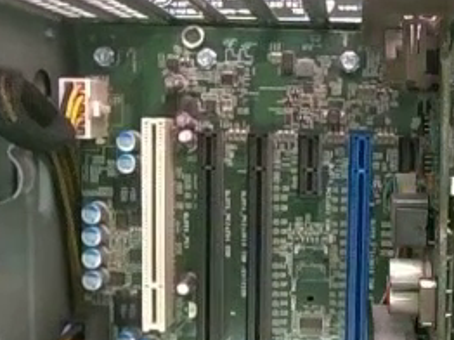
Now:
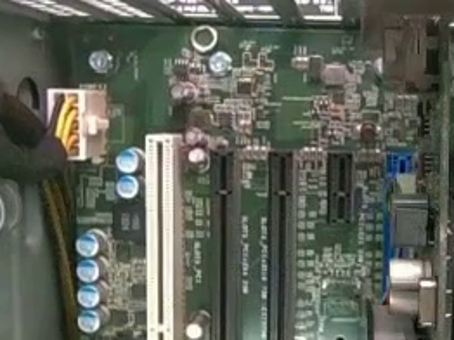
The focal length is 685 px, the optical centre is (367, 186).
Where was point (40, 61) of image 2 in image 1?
[52, 55]
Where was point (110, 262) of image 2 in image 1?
[110, 230]
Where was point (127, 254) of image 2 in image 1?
[125, 222]
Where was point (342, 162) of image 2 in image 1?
[310, 142]
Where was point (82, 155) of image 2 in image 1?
[87, 134]
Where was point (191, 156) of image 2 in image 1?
[181, 137]
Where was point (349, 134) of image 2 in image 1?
[317, 119]
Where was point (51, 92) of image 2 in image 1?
[61, 81]
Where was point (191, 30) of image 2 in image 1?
[182, 29]
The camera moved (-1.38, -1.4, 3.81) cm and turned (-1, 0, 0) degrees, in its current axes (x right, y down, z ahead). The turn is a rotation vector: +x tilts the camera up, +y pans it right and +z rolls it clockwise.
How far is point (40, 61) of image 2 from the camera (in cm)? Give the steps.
In image 1: (52, 55)
Lens distortion: small
Corrected for the turn = (52, 55) rotated by (1, 0, 0) degrees = (51, 43)
Disparity in y = 43 - 61 = -18 px
Pixels from centre = 43 - 186 = -143 px
Depth = (focal length * move down - pixels from centre * move ahead) / disparity = (685 * (-1.4) - (-143) * 3.81) / (-18) = (-959 - (-544.83)) / (-18) = -414.17 / (-18) = 23.0 cm
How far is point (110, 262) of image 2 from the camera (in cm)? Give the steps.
In image 1: (110, 230)
Lens distortion: small
Corrected for the turn = (110, 230) rotated by (1, 0, 0) degrees = (110, 218)
Disparity in y = 218 - 262 = -44 px
Pixels from centre = 218 - 186 = 32 px
Depth = (focal length * move down - pixels from centre * move ahead) / disparity = (685 * (-1.4) - 32 * 3.81) / (-44) = (-959 - 121.92) / (-44) = -1080.92 / (-44) = 24.6 cm
